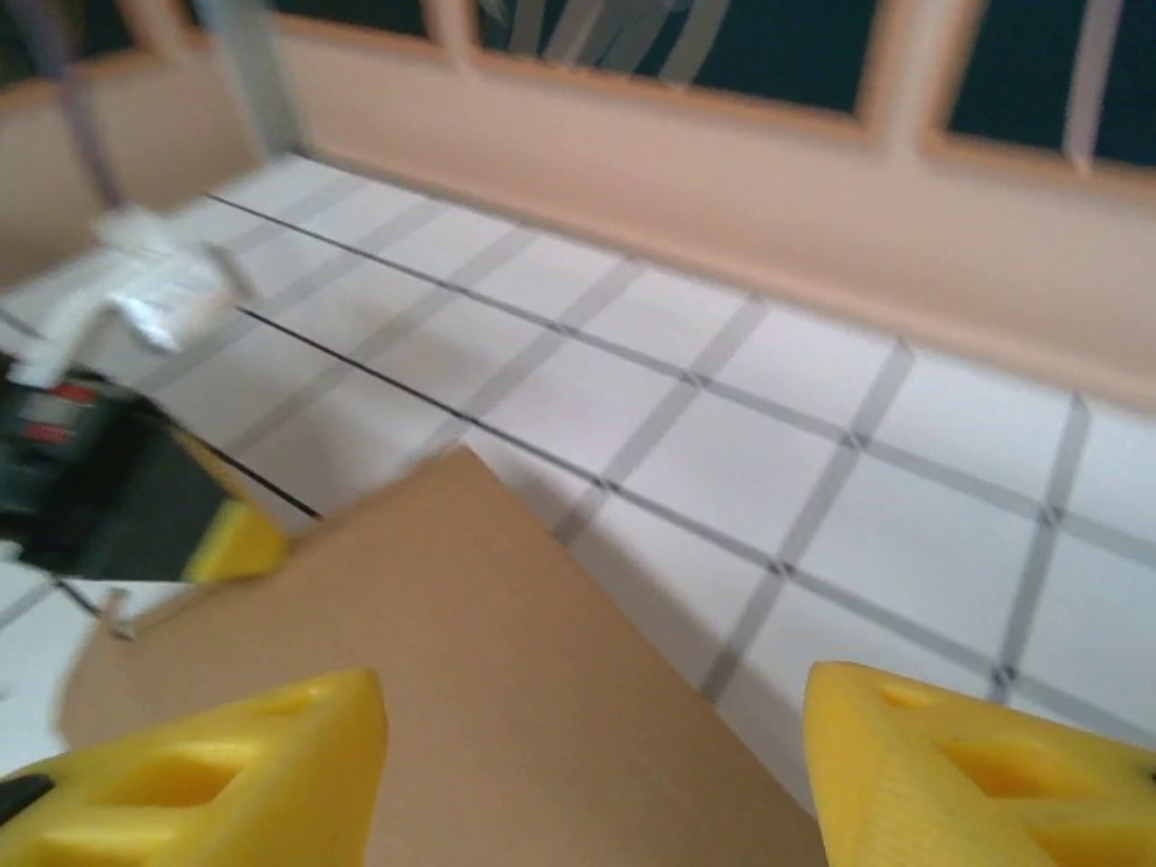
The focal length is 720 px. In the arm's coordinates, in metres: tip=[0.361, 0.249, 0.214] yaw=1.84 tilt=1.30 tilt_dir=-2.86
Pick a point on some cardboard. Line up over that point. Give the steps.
Cardboard: pixel (551, 741)
Going straight down, the gripper lands: below the picture
Gap right in the picture ≈ -0.019 m
Gap up in the picture ≈ 0.067 m
Picture right, in the arm's axes = (cos(yaw), sin(yaw)) = (cos(1.84), sin(1.84)) = (-0.266, 0.964)
Picture up, in the arm's axes = (-sin(yaw), cos(yaw)) = (-0.964, -0.266)
Move = gap right * picture right + gap up * picture up = -0.019 * (-0.266, 0.964) + 0.067 * (-0.964, -0.266) = (-0.060, -0.036) m
Target = tip + move = (0.361, 0.249) + (-0.060, -0.036) = (0.301, 0.213) m
Length of the move = sqrt((-0.060)^2 + (-0.036)^2) = 0.070 m
Lined up before the move (within 0.02 m)? 0.070 >= 0.02, so no
